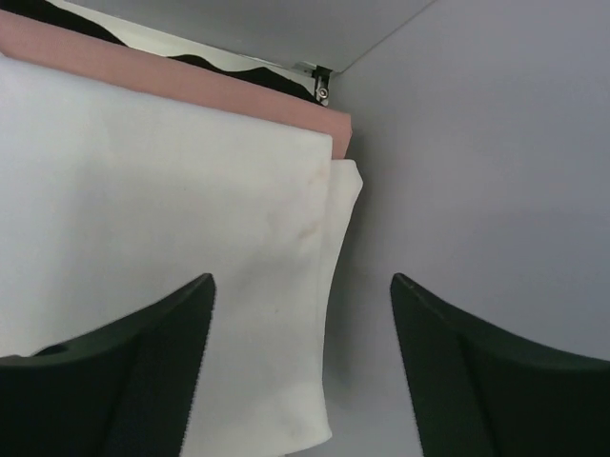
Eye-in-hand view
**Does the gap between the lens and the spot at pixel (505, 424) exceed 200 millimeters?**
no

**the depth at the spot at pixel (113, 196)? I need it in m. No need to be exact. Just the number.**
0.19

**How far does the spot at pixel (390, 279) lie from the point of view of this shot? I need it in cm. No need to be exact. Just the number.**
25

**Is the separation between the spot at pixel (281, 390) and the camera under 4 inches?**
no

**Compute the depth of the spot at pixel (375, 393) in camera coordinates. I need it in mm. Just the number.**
255

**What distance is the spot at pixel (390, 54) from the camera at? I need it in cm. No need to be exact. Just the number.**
28

